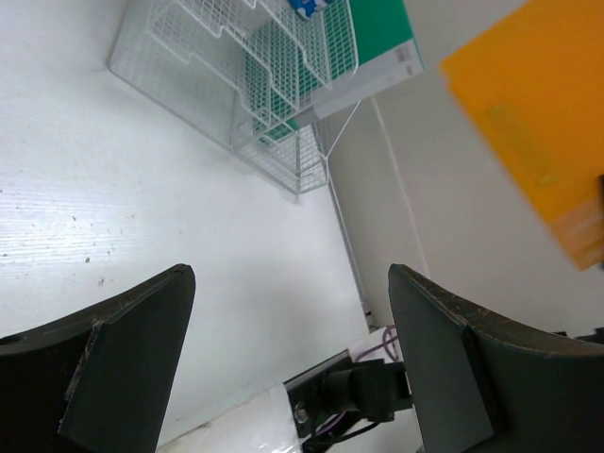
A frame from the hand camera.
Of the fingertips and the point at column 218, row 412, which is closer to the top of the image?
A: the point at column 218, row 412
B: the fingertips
B
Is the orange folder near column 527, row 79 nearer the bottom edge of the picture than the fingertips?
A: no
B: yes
A
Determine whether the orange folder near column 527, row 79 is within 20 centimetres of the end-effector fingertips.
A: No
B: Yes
A
